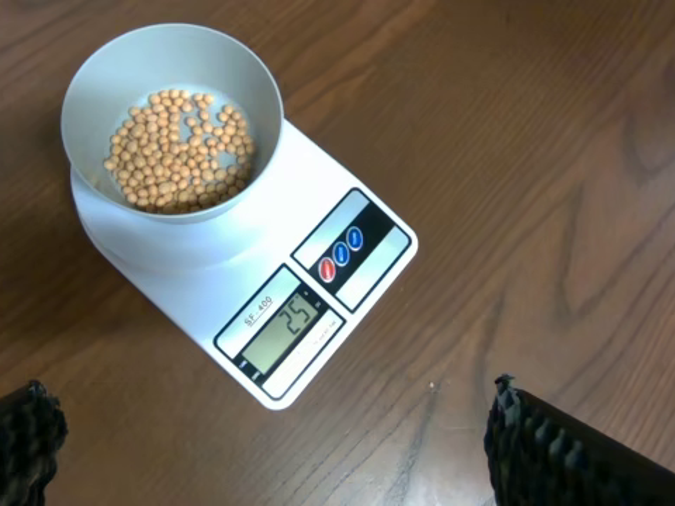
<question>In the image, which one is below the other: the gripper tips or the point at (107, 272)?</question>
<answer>the gripper tips</answer>
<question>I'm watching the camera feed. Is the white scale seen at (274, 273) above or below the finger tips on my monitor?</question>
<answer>above</answer>
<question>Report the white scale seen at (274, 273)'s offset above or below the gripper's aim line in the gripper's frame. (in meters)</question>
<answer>down 0.068 m</answer>
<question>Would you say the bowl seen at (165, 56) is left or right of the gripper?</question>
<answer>left</answer>
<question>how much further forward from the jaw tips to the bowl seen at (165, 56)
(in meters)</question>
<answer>about 0.230 m</answer>
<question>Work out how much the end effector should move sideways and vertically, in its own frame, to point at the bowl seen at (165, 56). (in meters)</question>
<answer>left 0.067 m and up 0.057 m</answer>
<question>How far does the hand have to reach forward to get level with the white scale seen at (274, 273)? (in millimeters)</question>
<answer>about 186 mm</answer>
